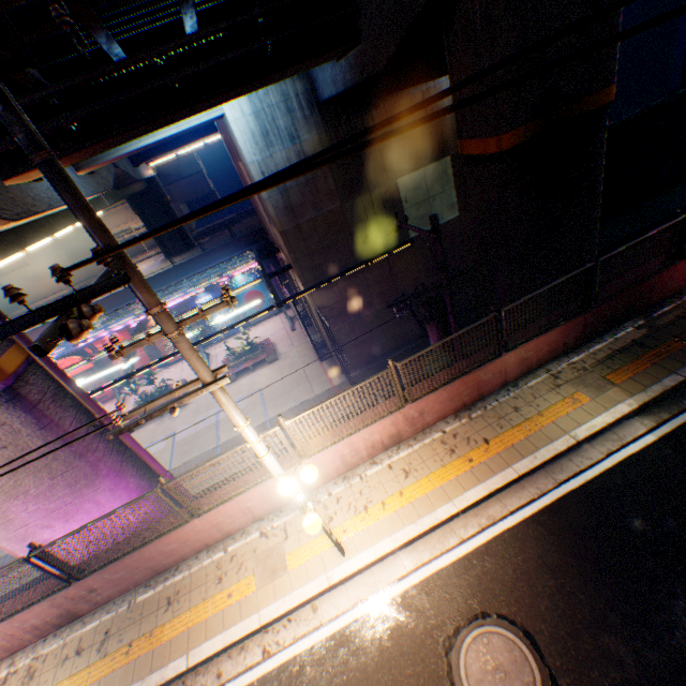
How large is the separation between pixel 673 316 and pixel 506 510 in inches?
262

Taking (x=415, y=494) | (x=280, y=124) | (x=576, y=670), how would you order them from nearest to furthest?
1. (x=576, y=670)
2. (x=415, y=494)
3. (x=280, y=124)

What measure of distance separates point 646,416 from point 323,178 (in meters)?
14.1

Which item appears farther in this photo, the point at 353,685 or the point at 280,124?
the point at 280,124

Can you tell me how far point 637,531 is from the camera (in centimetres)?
557

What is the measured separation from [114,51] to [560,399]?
12.2 m

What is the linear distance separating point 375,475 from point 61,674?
23.2ft

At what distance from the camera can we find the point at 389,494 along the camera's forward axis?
7.23 m

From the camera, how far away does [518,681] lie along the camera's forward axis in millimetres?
4711

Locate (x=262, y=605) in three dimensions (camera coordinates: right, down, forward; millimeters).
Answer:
(-1498, 4850, 6348)

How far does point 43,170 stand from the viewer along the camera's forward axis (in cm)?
342

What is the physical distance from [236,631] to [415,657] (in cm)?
316

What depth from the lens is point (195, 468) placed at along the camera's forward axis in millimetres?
6461

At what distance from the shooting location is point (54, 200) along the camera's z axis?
32.6 ft

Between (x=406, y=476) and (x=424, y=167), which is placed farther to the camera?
(x=424, y=167)

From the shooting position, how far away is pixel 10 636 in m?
6.90

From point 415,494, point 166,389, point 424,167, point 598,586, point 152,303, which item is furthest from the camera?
point 166,389

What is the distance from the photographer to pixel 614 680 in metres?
4.45

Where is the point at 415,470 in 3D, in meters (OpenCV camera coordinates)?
(1.58, 2.77, 7.48)

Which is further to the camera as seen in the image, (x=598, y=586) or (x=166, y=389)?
(x=166, y=389)

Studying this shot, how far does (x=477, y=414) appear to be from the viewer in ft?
26.5

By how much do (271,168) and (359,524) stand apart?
1387 cm

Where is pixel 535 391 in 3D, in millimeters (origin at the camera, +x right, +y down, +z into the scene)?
(4514, 1144, 8047)
